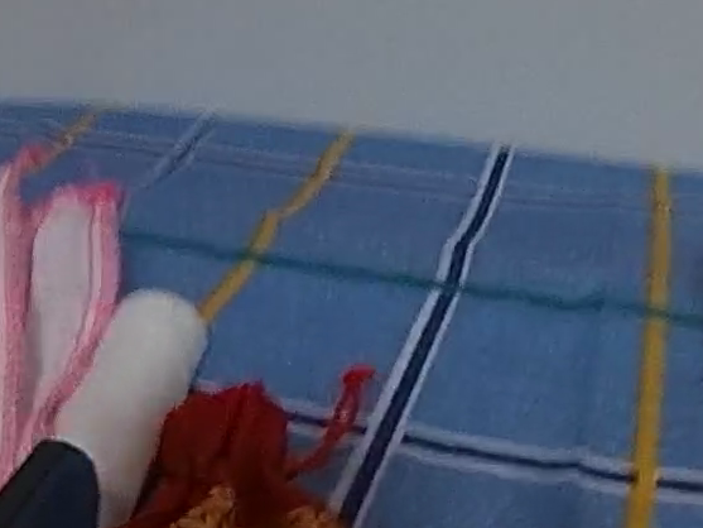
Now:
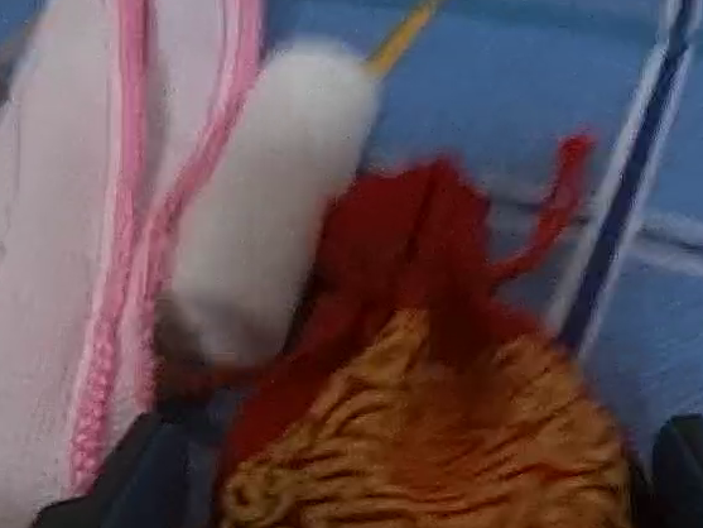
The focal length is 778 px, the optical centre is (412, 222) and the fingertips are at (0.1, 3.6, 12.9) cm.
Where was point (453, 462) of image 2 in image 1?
out of view
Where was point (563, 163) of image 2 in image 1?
[347, 387]
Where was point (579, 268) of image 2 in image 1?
[356, 465]
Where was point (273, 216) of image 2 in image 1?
[125, 422]
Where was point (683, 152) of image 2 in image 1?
[444, 375]
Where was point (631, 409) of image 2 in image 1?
out of view
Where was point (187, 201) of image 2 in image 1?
[60, 405]
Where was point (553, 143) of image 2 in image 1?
[340, 373]
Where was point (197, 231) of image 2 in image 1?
[68, 428]
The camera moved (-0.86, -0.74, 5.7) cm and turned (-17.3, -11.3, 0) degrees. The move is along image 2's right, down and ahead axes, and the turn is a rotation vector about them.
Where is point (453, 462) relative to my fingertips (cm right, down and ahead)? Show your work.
Same point in image 1: out of view, so can't triangulate
Estimated depth: about 10.6 cm
Right of the camera = (x - centre x) * depth / focal length = (453 - 412) * 10.6 / 778 = 0.6 cm
Down from the camera = (y - centre y) * depth / focal length = (462 - 222) * 10.6 / 778 = 3.3 cm
Offset = (right, down, depth) - fingertips = (0.6, 3.3, 10.6) - (0.1, 3.6, 12.9) = (0.5, -0.3, -2.3) cm
Between the fingers? yes
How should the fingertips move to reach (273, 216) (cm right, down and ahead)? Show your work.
Same point in image 1: (125, 422)
Lens distortion: too large to triangulate
Estimated depth: about 14.9 cm
Right of the camera = (x - centre x) * depth / focal length = (273 - 412) * 14.9 / 778 = -2.7 cm
Down from the camera = (y - centre y) * depth / focal length = (216 - 222) * 14.9 / 778 = -0.1 cm
Offset = (right, down, depth) - fingertips = (-2.7, -0.1, 14.9) - (0.1, 3.6, 12.9) = (-2.8, -3.7, 2.0) cm
Between the fingers? no
